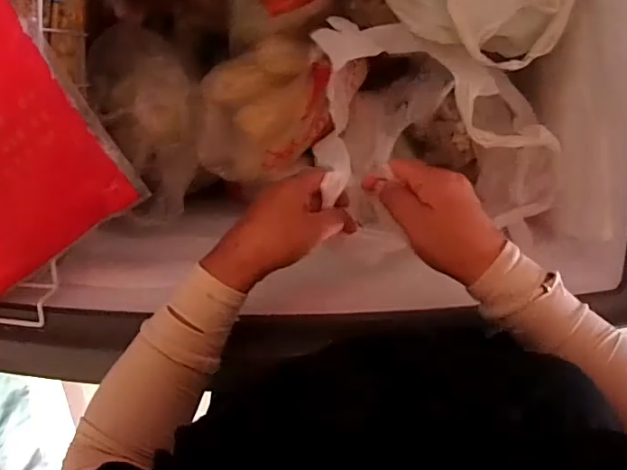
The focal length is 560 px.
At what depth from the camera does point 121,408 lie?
0.353 m

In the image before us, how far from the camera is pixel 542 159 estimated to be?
558mm

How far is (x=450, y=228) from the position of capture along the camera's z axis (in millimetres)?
360

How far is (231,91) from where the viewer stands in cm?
63.9

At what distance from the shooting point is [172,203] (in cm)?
64.3

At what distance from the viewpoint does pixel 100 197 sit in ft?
1.435

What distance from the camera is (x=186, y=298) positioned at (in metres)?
0.373
